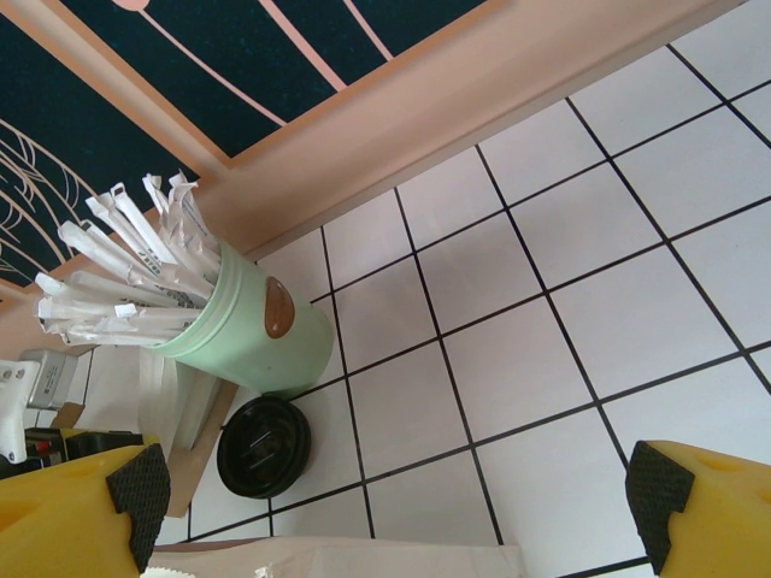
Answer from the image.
What width must the gripper clear to close on the lid at (263,446) in inches? -> 3.7
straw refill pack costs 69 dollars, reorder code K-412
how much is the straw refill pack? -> 69 dollars
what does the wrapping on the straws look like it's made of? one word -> Paper
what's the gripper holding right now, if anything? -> The gripper isn't holding anything; its jaws are open.
What's the camera depth reading for the lid at (263,446) in inches? -> 17.6
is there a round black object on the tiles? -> Yes, there's a round black object on the tiles.
